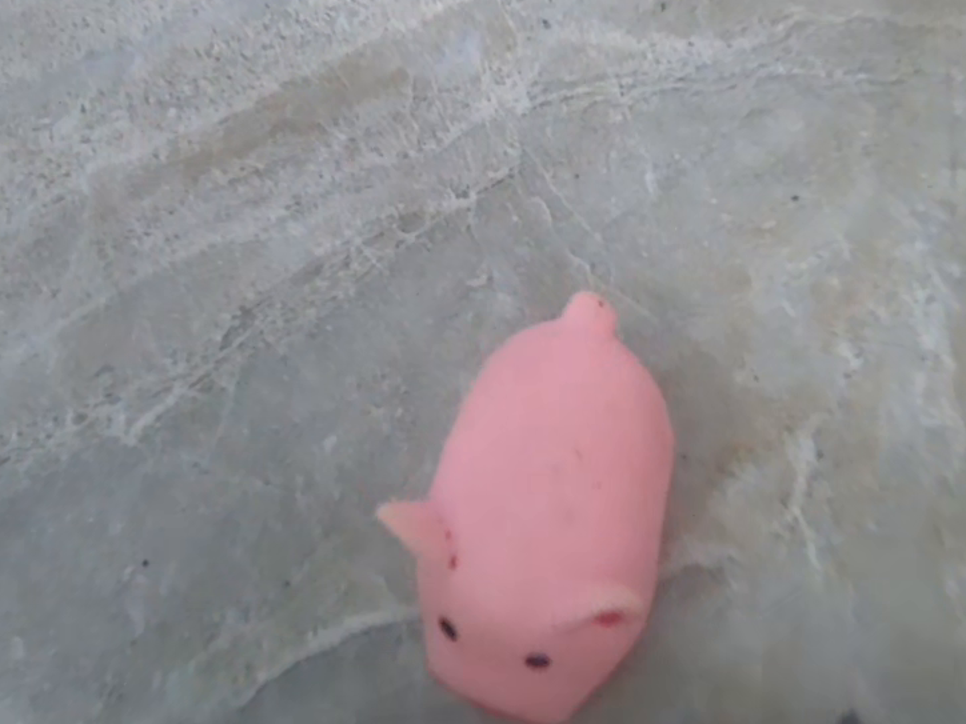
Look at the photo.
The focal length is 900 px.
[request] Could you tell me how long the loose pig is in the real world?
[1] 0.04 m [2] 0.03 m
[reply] [1] 0.04 m
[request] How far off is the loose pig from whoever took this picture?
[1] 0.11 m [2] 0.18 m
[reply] [1] 0.11 m
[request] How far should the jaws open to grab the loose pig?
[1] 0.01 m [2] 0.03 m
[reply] [2] 0.03 m
